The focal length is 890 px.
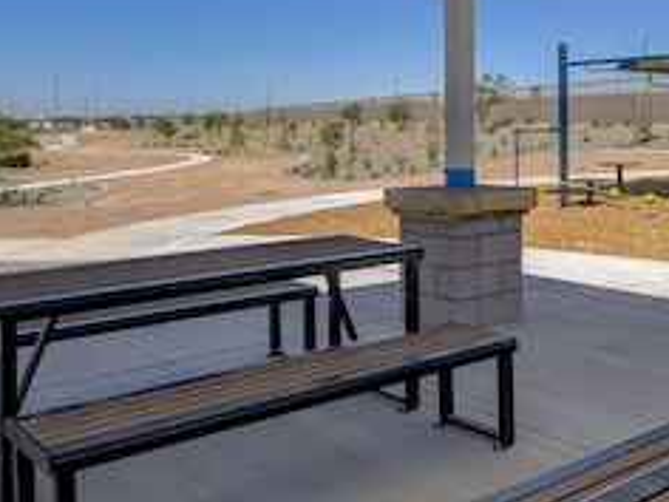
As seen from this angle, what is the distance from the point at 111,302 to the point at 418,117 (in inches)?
2000

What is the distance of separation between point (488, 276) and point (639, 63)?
278 inches

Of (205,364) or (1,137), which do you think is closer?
(205,364)

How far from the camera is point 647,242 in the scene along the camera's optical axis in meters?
8.57

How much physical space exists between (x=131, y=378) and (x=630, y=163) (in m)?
16.6

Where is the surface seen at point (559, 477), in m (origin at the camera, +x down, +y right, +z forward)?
(0.54, 0.55, 2.16)

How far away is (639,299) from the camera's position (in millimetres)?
6132

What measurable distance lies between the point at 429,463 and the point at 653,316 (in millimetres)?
2723

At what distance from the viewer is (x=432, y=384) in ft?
14.7

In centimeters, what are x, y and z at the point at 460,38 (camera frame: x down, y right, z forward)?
(-134, 80, 545)

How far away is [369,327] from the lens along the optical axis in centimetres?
577

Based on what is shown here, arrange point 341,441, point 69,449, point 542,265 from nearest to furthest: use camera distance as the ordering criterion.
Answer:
1. point 69,449
2. point 341,441
3. point 542,265

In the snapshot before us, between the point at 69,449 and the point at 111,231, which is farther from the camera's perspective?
the point at 111,231

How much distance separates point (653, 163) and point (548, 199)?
776 cm

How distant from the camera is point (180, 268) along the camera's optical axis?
413 centimetres

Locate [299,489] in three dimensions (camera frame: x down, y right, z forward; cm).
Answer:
(82, -10, 340)

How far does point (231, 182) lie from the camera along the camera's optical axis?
64.1 ft

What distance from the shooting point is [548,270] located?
7.41 m

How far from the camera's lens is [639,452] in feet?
7.70

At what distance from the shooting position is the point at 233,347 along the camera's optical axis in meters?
5.40

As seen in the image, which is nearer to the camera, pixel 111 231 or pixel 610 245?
pixel 610 245

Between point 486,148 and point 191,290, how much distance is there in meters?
27.8

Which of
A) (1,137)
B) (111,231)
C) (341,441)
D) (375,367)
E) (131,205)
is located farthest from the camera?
(1,137)
